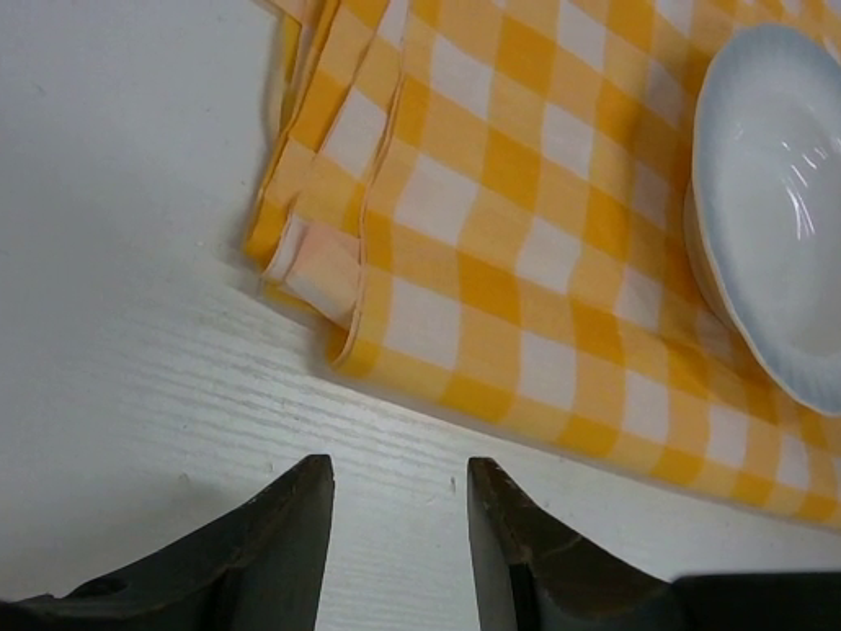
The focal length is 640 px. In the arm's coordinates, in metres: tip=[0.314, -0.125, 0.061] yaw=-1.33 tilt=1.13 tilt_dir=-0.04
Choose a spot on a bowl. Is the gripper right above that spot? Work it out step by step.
Bowl: pixel (797, 214)
Spot straight below the gripper: (324, 480)
Error right in the image: about 0.256 m
Error up in the image: about 0.141 m
Image right, in the arm's axes = (cos(yaw), sin(yaw)) = (cos(-1.33), sin(-1.33)) = (0.238, -0.971)
Image up, in the arm's axes = (-sin(yaw), cos(yaw)) = (0.971, 0.238)
Move = error right * image right + error up * image up = 0.256 * (0.238, -0.971) + 0.141 * (0.971, 0.238) = (0.198, -0.215) m
Target = tip + move = (0.314, -0.125) + (0.198, -0.215) = (0.512, -0.340) m
Length of the move = sqrt(0.198^2 + (-0.215)^2) = 0.292 m
Lined up (within 0.02 m)? 0.292 >= 0.02, so no
